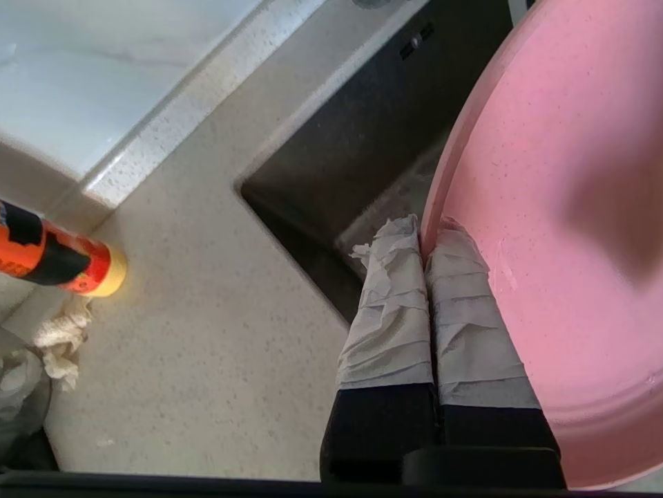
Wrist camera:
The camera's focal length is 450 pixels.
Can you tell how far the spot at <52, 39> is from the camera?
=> About 41.8 centimetres.
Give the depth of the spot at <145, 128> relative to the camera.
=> About 52.0 centimetres.
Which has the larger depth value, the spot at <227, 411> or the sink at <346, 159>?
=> The sink at <346, 159>.
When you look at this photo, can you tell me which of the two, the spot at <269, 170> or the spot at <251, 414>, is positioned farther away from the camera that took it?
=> The spot at <269, 170>.
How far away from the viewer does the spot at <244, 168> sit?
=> About 51.4 centimetres.
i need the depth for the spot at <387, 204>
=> About 65.7 centimetres.
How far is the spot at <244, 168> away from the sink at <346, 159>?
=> About 13.7 centimetres.
